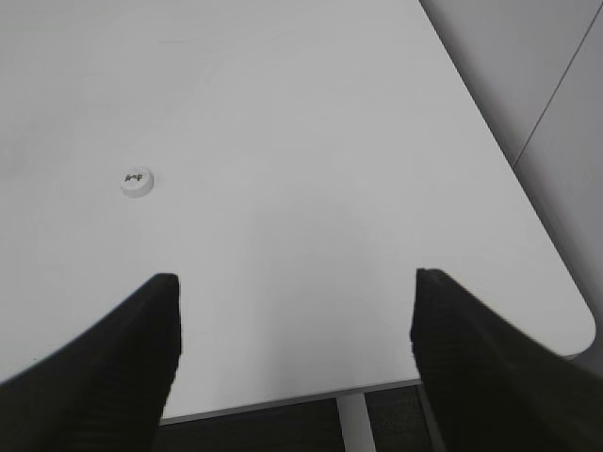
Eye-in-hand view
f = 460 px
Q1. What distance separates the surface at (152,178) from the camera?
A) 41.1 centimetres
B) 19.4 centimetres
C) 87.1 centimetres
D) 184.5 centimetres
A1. A

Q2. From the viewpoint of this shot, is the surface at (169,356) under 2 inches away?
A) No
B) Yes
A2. A

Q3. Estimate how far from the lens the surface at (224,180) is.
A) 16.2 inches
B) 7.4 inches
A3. A

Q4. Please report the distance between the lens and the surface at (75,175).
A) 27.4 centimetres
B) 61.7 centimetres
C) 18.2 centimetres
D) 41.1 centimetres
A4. D

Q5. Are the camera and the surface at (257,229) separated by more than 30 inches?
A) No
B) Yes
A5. A

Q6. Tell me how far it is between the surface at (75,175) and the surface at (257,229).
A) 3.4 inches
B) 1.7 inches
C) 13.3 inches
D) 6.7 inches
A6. D

